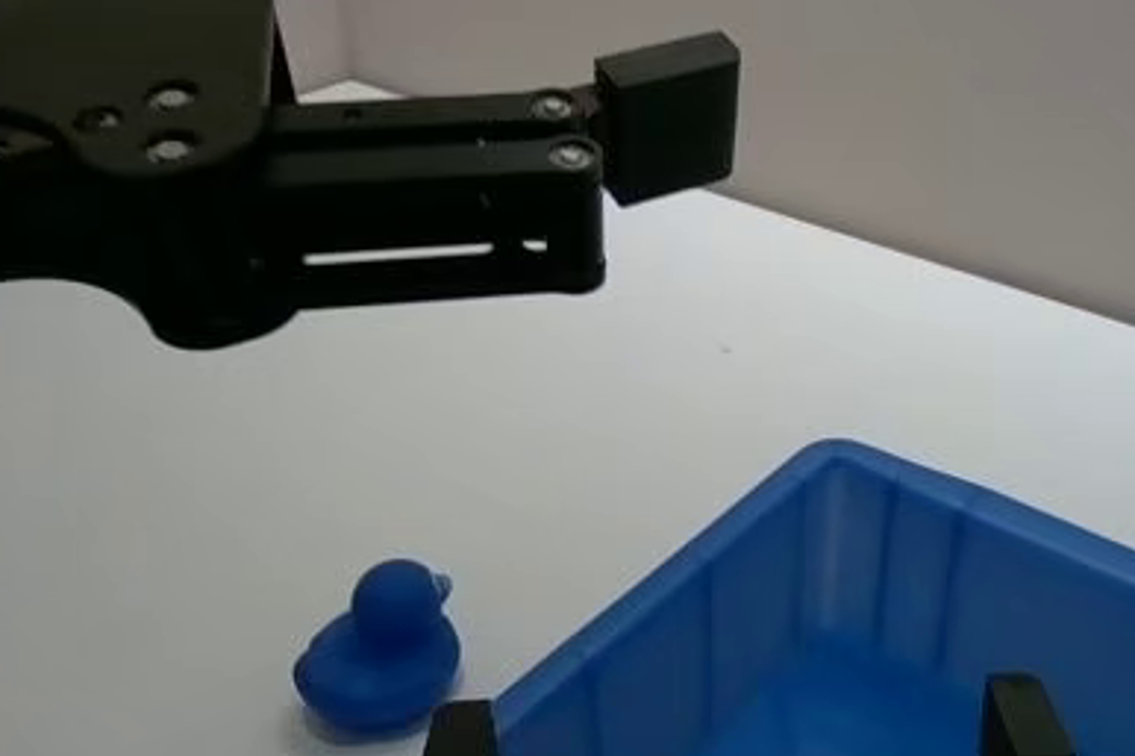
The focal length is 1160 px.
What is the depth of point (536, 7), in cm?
70.8
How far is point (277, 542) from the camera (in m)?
0.435
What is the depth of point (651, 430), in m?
0.488
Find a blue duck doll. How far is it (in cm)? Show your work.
Location: (383, 654)
Edges: (332, 728), (449, 580)
Apparent span = sqrt((449 - 332)**2 + (728 - 580)**2) = 189 px
Real span ~ 5.5 cm
Distance = focal length * real span / apparent span = 1160 * 5.5 / 189 = 33.8 cm
